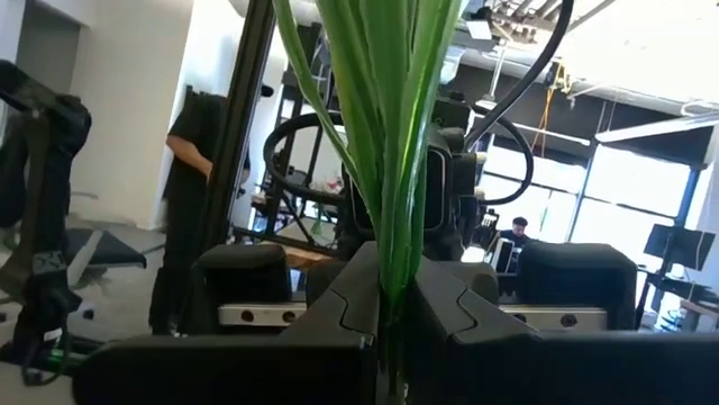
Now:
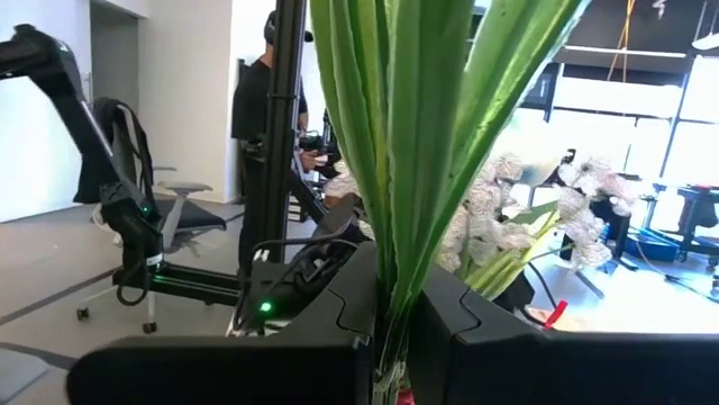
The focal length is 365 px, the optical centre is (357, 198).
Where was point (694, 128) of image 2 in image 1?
[596, 205]
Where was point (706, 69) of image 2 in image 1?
[605, 157]
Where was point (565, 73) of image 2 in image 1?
[495, 143]
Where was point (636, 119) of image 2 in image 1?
[550, 192]
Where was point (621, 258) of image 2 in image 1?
hidden
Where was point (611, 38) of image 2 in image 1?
[534, 119]
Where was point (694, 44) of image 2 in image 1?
[597, 136]
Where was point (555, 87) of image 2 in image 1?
[486, 153]
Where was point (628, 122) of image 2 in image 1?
[544, 193]
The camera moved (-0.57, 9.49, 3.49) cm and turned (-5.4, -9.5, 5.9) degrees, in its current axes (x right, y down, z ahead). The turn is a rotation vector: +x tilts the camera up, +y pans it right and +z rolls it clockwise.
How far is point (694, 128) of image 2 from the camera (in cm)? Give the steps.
Match in image 1: (596, 205)
Lens distortion: small
With the camera's turn undone = (596, 205) rotated by (5.4, 9.5, -5.9) degrees = (693, 137)
Shift in y = 137 - 128 = 9 px, too small to triangulate
Depth ~ 374.9 cm
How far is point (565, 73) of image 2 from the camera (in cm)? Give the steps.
Match in image 1: (495, 143)
Lens distortion: small
With the camera's turn undone = (495, 143) rotated by (5.4, 9.5, -5.9) degrees = (564, 82)
Shift in y = 82 - 73 = 9 px, too small to triangulate
Depth ~ 408.3 cm
